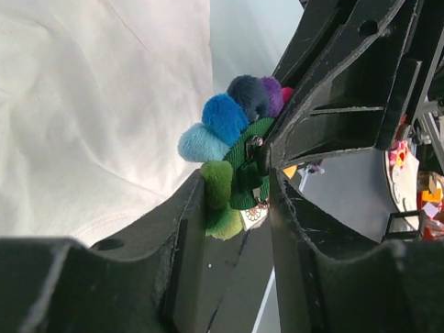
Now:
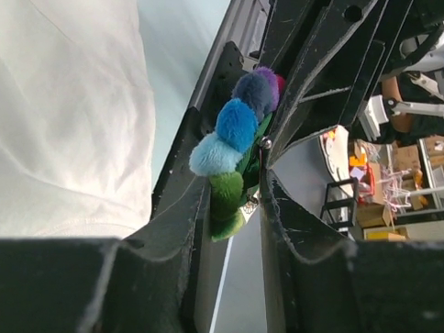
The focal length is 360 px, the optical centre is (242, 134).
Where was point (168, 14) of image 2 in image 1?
[238, 30]
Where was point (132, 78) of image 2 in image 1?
[198, 87]
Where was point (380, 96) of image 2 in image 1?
out of view
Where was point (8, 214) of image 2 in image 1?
[77, 196]
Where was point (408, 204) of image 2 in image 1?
out of view
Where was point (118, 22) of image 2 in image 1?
[191, 35]
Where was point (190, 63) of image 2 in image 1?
hidden
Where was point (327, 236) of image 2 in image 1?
on the gripper
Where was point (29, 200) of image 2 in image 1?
[96, 186]
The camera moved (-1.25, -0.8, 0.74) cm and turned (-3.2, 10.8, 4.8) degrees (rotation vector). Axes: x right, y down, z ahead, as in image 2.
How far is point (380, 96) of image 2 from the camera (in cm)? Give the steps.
Match in image 1: out of view, so can't triangulate
Depth by eye ≈ 146.1 cm
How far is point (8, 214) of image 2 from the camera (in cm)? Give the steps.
Match in image 1: (77, 196)
Lens distortion: small
Without the rotation = (77, 196) rotated by (3.2, -10.8, -4.8) degrees = (-6, 199)
Disparity in y = 199 − 214 = -15 px
Pixels from centre = 199 − 134 = 65 px
Depth = (focal length × move down − pixels from centre × move ahead) / disparity = (360 × (-0.8) − 65 × 0.74) / (-15) = (-288 − 48.1) / (-15) = -336.1 / (-15) = 22.4 cm
